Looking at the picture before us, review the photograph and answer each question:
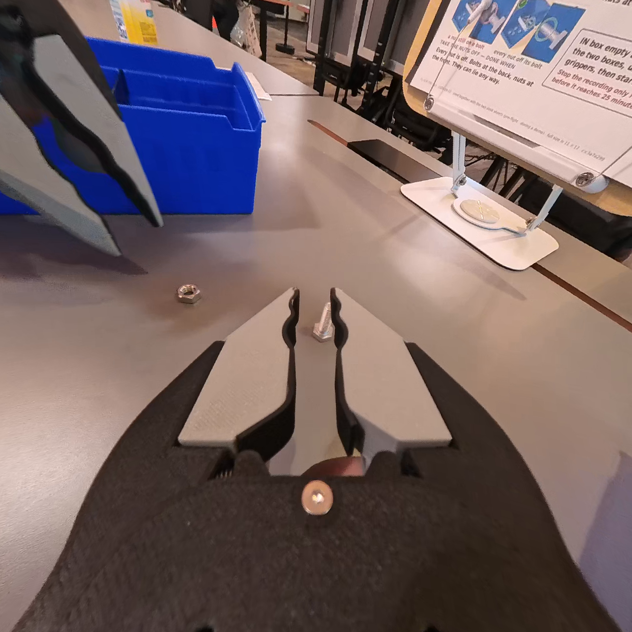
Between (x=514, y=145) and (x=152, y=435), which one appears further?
(x=514, y=145)

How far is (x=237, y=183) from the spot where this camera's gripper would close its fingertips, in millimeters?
206

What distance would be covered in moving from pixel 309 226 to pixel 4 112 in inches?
9.87

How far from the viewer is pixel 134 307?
0.713 ft

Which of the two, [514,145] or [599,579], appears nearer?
[599,579]

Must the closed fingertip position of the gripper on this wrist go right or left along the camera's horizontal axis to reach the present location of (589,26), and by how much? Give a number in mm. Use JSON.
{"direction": "right", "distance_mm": 237}

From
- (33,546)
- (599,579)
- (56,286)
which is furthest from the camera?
(56,286)

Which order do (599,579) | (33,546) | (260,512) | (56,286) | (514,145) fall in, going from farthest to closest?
(514,145) > (56,286) > (599,579) > (33,546) > (260,512)

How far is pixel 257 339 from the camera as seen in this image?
95 mm

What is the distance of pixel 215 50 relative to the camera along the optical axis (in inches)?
32.04

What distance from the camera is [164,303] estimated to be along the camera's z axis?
224 millimetres

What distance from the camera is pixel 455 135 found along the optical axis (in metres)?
0.363

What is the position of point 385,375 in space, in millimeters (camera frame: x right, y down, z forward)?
(21, 18, 82)

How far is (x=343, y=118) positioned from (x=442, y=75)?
0.373 meters

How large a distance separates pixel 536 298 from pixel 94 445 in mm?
441

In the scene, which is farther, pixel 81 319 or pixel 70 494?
pixel 81 319

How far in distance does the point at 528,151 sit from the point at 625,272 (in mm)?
306

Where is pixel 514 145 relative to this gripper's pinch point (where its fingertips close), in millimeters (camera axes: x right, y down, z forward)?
(206, -161, 121)

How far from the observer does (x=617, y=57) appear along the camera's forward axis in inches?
8.78

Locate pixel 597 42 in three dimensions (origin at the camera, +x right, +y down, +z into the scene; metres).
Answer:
(0.243, -0.236, 0.229)

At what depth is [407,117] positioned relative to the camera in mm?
1946

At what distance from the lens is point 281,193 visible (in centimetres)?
37.0

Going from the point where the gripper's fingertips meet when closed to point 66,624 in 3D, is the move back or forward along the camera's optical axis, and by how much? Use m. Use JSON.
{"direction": "back", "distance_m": 0.116}

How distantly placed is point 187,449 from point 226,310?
179 millimetres

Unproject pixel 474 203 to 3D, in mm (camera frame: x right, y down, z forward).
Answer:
(260, -184, 434)

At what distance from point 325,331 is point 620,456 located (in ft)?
0.835

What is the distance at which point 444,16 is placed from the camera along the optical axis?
0.997ft
